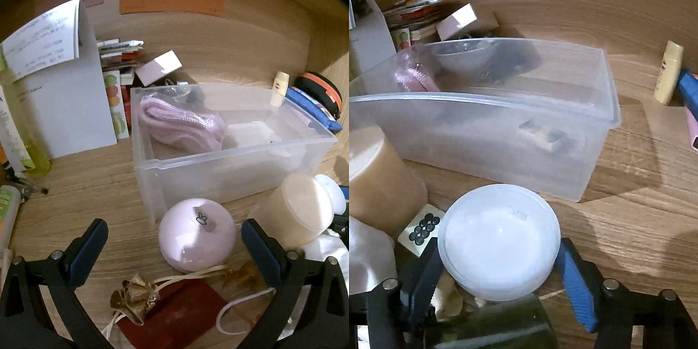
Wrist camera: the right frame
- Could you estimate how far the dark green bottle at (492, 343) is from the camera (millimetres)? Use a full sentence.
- The depth of the dark green bottle at (492, 343) is 62 mm.
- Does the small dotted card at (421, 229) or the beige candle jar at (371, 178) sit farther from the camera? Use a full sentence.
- Seen from the camera, of the small dotted card at (421, 229) and the beige candle jar at (371, 178) the further one is the small dotted card.
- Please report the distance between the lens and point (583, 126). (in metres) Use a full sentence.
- In this image, the depth of point (583, 126) is roughly 0.100 m.
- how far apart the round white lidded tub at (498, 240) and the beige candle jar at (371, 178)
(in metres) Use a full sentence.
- The real-world distance between the round white lidded tub at (498, 240) and the beige candle jar at (371, 178) is approximately 0.075 m.
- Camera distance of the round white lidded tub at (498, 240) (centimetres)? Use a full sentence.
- Along the camera's viewing axis, the round white lidded tub at (498, 240) is 10.4 cm out.
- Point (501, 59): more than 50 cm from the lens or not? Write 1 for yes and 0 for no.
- 0
